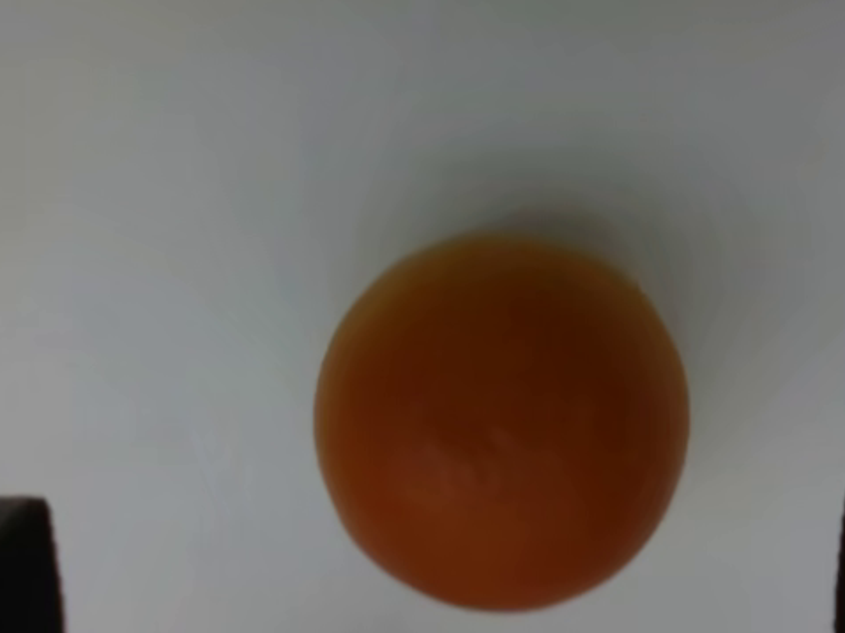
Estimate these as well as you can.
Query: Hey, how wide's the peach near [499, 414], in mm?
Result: roughly 69 millimeters
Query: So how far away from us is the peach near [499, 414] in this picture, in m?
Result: 0.178 meters, roughly.
